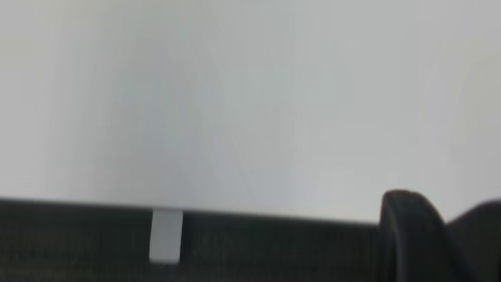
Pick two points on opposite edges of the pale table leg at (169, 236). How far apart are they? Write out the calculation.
Real size ~ 5.8 cm
Edge pixels: (151, 235), (181, 237)
Size in pixels = sqrt((181 - 151)**2 + (237 - 235)**2) = 30 px
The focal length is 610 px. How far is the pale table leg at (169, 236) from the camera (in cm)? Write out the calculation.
Depth = focal length * real size / size in pixels = 610 * 5.8 / 30 = 117.9 cm
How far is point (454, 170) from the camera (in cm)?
48.9
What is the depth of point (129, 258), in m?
1.186
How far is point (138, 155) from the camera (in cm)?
48.8
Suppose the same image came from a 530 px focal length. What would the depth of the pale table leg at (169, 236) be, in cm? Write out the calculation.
Depth = focal length * real size / size in pixels = 530 * 5.8 / 30 = 102.5 cm
